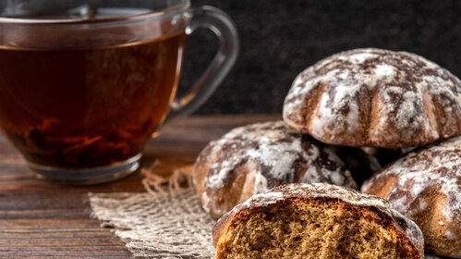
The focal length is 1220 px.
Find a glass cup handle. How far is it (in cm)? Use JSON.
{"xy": [217, 62], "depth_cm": 57.0}
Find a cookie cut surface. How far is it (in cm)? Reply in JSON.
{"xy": [321, 240], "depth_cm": 42.3}
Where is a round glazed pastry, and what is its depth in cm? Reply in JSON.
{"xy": [379, 100], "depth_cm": 45.4}
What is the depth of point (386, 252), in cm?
41.6
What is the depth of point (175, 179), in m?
0.532
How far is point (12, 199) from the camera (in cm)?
51.1
